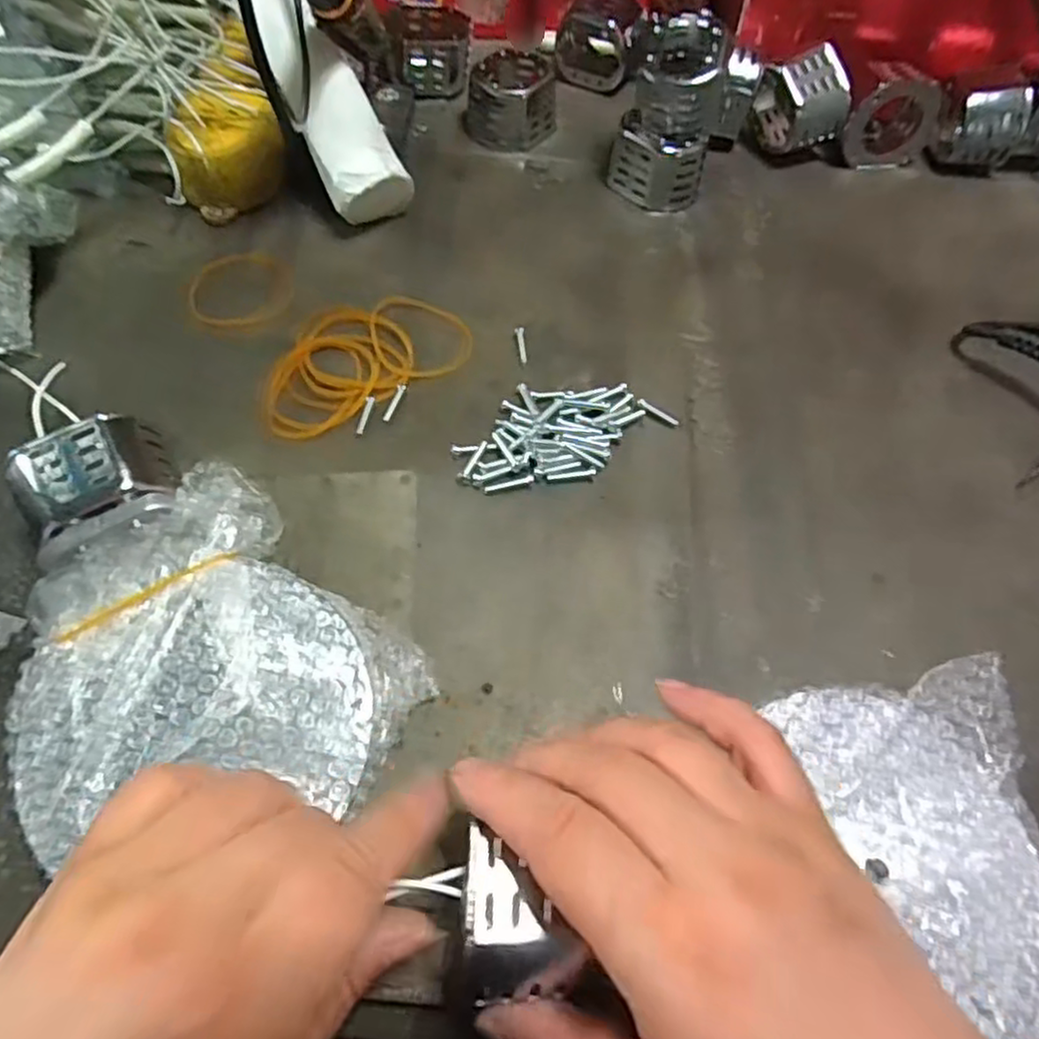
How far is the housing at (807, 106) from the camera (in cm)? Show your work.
Edge pixels: (750, 124), (850, 83)
Physical size ≈ 6.8 cm
Size in the image = sqrt((850 - 750)^2 + (124 - 83)^2) = 108 px
Focal length ≈ 710 px
Distance = focal length * physical size / size in the image = 710 * 6.8 / 108 = 44.7 cm
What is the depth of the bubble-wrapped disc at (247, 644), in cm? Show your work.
Edge pixels: (13, 688), (437, 688)
Physical size ≈ 15.1 cm
Size in the image = 437 - 13 = 424 px
Distance = focal length * physical size / size in the image = 710 * 15.1 / 424 = 25.3 cm
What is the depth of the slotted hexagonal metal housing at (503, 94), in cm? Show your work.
Edge pixels: (509, 48), (509, 152)
Physical size ≈ 6.9 cm
Size in the image = 152 - 48 = 104 px
Distance = focal length * physical size / size in the image = 710 * 6.9 / 104 = 47.1 cm
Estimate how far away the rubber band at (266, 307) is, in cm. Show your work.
Edge pixels: (187, 293), (291, 293)
Physical size ≈ 5.6 cm
Size in the image = 291 - 187 = 104 px
Distance = focal length * physical size / size in the image = 710 * 5.6 / 104 = 38.2 cm
